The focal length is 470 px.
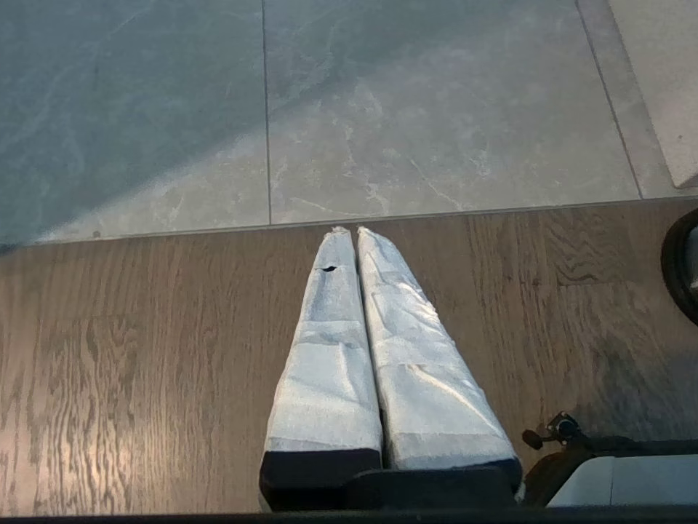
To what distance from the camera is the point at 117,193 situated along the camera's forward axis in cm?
76.6

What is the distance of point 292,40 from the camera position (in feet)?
2.96

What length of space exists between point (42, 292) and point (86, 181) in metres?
0.20

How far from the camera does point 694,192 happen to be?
0.82 metres

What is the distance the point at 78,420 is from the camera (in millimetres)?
642

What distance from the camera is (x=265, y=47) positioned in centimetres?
89.1

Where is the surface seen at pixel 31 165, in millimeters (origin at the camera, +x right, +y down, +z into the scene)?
(-553, -168, 776)

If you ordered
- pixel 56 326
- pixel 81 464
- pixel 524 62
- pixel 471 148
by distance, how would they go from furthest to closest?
pixel 524 62
pixel 471 148
pixel 56 326
pixel 81 464

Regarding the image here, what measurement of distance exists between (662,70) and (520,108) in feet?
0.74

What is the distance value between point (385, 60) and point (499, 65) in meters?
0.21

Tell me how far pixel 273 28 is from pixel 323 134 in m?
0.26

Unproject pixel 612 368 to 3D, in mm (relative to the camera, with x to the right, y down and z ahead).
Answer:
(381, 156, 715)

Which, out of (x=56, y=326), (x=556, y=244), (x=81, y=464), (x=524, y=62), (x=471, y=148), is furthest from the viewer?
(x=524, y=62)

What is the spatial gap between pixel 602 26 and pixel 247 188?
0.74 m

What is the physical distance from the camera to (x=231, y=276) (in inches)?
28.67

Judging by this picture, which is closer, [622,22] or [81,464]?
[81,464]

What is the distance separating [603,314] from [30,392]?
86.3 centimetres

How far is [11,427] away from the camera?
2.077 ft

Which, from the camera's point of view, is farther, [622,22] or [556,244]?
[622,22]

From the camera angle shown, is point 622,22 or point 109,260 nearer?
point 109,260

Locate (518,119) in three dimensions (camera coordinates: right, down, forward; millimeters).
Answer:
(294, -249, 856)

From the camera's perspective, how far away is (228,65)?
2.862ft

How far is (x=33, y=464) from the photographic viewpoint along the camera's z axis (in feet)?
2.03
